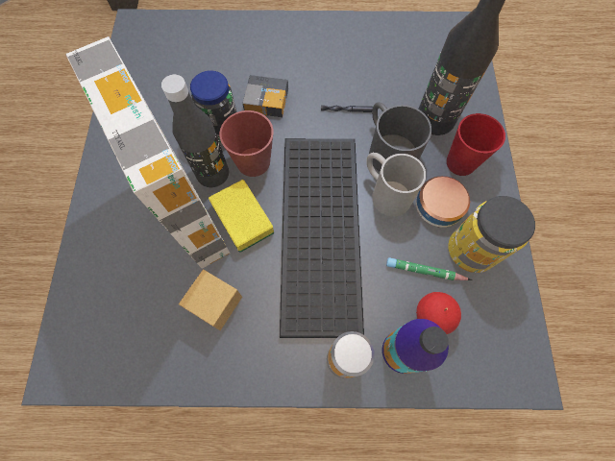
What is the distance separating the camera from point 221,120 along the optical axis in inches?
26.82

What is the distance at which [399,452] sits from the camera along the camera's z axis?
1164mm

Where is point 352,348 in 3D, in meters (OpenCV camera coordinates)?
(0.055, 0.144, 0.490)

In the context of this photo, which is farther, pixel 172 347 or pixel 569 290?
pixel 569 290

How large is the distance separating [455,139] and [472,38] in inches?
6.14

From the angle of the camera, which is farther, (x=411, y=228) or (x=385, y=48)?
(x=385, y=48)

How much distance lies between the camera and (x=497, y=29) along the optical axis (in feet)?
1.85

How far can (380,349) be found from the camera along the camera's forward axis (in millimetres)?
619

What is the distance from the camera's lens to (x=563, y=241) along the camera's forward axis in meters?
1.40

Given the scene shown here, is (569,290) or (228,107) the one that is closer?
(228,107)

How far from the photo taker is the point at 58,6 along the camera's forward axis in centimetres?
180.3

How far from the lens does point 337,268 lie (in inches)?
25.51

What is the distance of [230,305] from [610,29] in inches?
82.64

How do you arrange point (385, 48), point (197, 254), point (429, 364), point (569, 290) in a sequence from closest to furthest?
1. point (429, 364)
2. point (197, 254)
3. point (385, 48)
4. point (569, 290)

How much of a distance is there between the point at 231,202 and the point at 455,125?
0.45 m

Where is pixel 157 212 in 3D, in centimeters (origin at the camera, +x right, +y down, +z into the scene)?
(-17.1, -2.0, 45.5)

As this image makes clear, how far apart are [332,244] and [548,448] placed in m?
1.03

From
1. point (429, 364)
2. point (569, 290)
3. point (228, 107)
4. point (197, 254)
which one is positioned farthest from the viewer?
point (569, 290)

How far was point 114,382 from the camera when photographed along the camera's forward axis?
0.60m

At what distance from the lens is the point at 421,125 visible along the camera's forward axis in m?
0.69

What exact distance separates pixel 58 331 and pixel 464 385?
63.0 cm

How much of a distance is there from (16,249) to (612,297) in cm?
202.2

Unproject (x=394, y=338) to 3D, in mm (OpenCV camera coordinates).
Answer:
(116, 144, 536)
